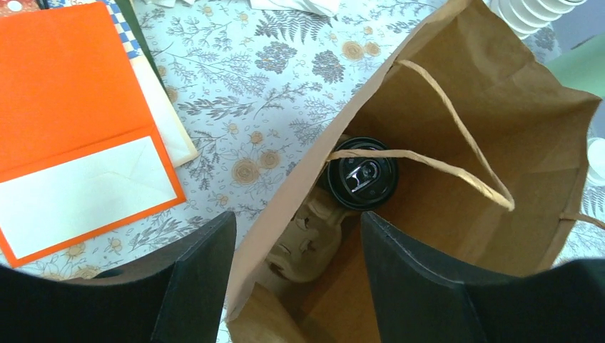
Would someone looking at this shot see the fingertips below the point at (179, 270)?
no
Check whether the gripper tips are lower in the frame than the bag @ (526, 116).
yes
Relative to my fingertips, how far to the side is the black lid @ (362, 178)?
right by 2.7 in
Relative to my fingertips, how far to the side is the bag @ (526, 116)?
right by 7.1 in
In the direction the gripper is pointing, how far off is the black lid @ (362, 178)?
5.6 in
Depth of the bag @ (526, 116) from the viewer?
9.6 in
